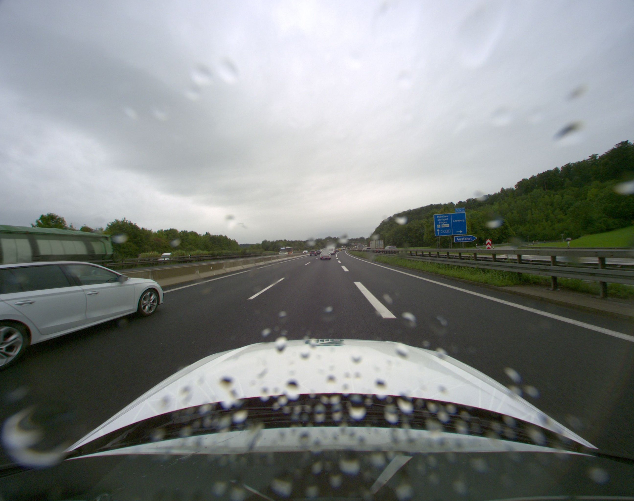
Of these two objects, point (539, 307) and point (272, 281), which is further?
point (272, 281)

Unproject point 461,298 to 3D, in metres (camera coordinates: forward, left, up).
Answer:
(7.12, -4.21, -1.48)

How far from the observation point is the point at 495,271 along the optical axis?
32.6ft

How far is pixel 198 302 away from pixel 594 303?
34.7 feet

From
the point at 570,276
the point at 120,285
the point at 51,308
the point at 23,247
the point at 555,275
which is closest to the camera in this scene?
the point at 51,308

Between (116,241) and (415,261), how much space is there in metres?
23.1

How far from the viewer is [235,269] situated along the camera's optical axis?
19021 millimetres

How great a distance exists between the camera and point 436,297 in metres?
7.30

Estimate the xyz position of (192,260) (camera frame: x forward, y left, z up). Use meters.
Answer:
(40.98, 22.22, -1.92)

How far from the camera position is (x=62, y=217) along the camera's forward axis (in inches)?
1989

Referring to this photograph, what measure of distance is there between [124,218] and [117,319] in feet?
229

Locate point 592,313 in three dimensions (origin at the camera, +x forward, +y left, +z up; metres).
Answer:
(5.57, -6.35, -1.49)

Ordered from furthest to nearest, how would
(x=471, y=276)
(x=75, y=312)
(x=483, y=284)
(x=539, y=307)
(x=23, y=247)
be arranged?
(x=23, y=247)
(x=471, y=276)
(x=483, y=284)
(x=539, y=307)
(x=75, y=312)

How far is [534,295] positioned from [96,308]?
1105 centimetres

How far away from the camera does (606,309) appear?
5405 millimetres

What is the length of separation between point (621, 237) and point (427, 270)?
287ft

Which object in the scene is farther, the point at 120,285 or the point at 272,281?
the point at 272,281

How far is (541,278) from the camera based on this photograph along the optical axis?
8751 millimetres

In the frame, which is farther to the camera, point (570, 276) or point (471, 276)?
point (471, 276)

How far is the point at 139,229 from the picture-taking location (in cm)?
6418

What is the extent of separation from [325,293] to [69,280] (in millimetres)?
6318

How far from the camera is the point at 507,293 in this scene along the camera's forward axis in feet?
26.6

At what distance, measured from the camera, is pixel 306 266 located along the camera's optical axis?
2358 centimetres
